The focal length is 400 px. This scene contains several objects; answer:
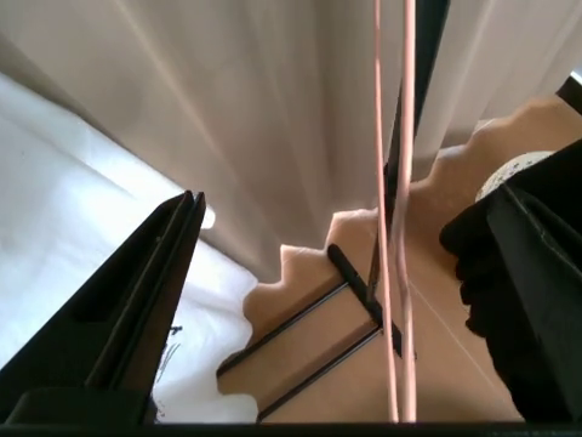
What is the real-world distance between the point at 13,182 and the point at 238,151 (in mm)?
402

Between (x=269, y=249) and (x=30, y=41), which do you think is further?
(x=269, y=249)

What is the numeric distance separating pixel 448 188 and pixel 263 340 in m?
0.743

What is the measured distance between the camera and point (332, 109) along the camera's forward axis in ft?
2.423

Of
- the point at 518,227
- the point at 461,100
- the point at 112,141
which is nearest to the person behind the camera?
the point at 518,227

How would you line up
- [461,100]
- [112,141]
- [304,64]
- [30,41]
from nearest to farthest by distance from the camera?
[30,41] → [112,141] → [304,64] → [461,100]

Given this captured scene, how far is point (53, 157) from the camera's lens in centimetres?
32.6

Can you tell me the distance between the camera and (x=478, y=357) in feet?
3.368

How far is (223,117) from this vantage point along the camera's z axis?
57.7 centimetres

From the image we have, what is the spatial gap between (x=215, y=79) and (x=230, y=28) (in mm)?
94

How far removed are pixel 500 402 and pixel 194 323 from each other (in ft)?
2.766

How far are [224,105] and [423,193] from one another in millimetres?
889

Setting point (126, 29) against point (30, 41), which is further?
point (126, 29)

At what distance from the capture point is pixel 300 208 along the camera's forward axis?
87.9 centimetres

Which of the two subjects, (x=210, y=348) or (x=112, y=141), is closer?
(x=112, y=141)

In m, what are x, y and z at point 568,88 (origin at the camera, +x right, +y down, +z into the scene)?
(0.909, -0.428, 1.219)

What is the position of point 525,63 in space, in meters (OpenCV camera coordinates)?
(0.636, -0.419, 1.015)

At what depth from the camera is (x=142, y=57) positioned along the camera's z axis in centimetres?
43.8

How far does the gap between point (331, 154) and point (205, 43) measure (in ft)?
1.658

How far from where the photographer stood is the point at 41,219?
320 mm

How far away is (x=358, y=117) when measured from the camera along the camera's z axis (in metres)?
0.762

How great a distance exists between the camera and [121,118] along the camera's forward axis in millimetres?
417

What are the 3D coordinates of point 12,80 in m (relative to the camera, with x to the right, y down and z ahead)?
(-0.200, -0.100, 0.298)
